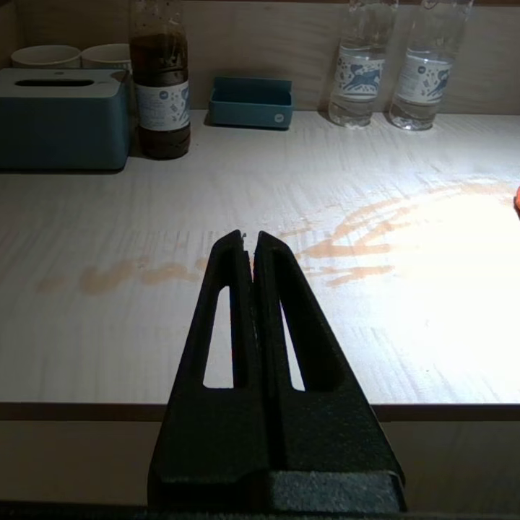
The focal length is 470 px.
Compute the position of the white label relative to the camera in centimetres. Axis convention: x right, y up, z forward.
(-4.7, 17.7, 49.8)
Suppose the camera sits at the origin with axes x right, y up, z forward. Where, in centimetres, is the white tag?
(27.5, 24.3, 58.7)
